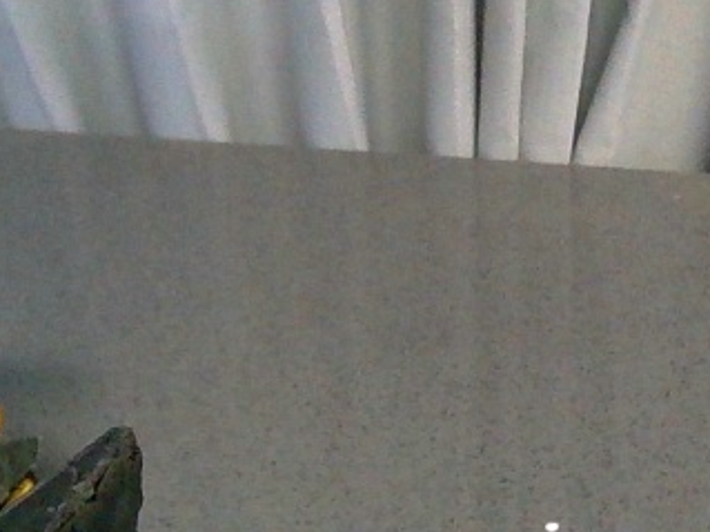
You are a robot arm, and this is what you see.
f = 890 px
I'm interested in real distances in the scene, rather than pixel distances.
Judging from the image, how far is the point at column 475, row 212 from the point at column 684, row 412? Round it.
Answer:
approx. 23 cm
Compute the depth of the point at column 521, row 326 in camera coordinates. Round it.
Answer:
approx. 50 cm
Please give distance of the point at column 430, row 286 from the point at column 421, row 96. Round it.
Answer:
approx. 20 cm
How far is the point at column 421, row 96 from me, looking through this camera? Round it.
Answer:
approx. 69 cm
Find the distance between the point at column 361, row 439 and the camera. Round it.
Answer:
approx. 44 cm
